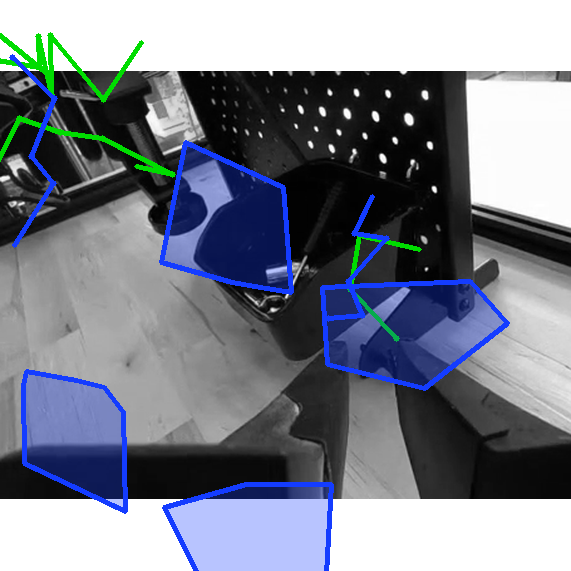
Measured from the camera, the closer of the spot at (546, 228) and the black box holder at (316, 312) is the black box holder at (316, 312).
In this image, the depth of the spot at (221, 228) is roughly 259 millimetres.
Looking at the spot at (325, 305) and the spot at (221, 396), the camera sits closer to the spot at (325, 305).
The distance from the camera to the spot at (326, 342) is 231 millimetres.
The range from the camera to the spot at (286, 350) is 214 millimetres.
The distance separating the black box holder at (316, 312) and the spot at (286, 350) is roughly 26 millimetres.
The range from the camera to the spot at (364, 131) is 237 millimetres.
